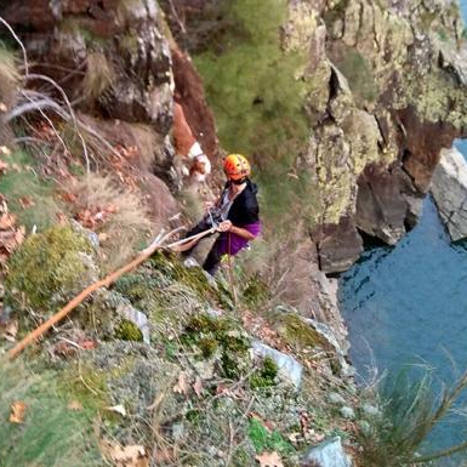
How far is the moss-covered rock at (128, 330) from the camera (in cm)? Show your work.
Opposite edges: (114, 334), (143, 334)
Physical size ≈ 18.5 cm
Apparent size = 143 - 114 = 29 px
Focal length ≈ 680 px
Distance from the camera = focal length * physical size / apparent size = 680 * 18.5 / 29 = 433.8 cm
